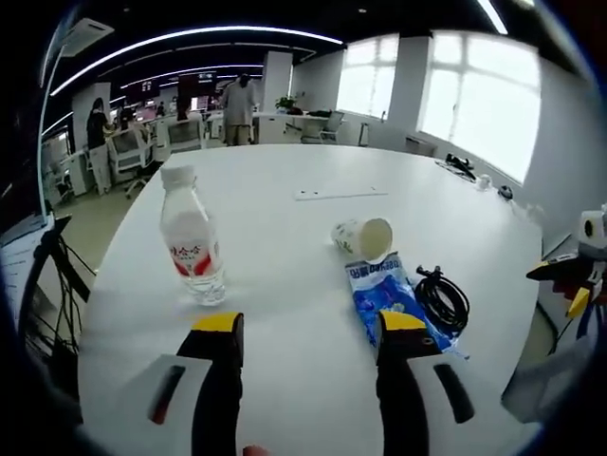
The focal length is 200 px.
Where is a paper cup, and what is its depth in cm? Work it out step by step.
Position in the image: (365, 239)
Opposite edges: (361, 219), (361, 258)
Apparent size = 258 − 219 = 39 px
True size ≈ 5.5 cm
Depth = focal length × true size / apparent size = 200 × 5.5 / 39 = 28.2 cm
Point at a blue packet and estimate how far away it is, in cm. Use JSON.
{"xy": [380, 285], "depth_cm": 24.1}
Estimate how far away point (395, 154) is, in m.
1.165
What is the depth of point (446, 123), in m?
1.957
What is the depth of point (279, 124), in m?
2.905
